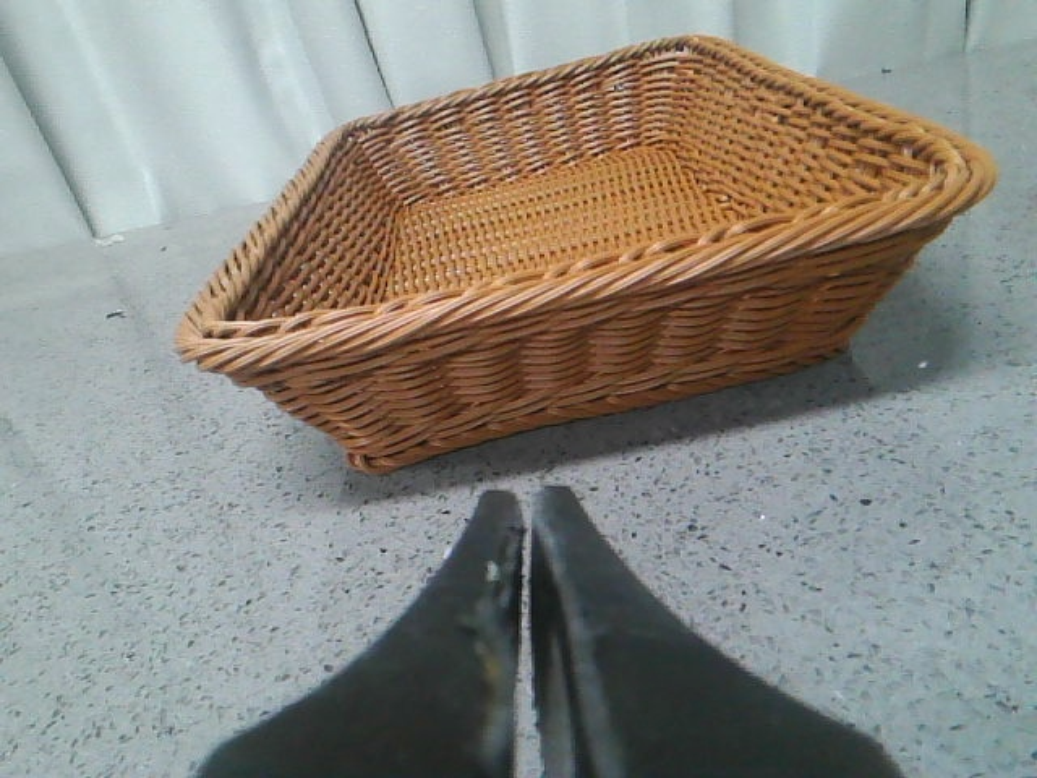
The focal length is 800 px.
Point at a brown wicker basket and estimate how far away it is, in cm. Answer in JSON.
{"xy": [674, 218], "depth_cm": 39.0}
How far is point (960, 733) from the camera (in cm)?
15.3
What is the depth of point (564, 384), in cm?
25.6
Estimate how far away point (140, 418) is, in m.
0.356
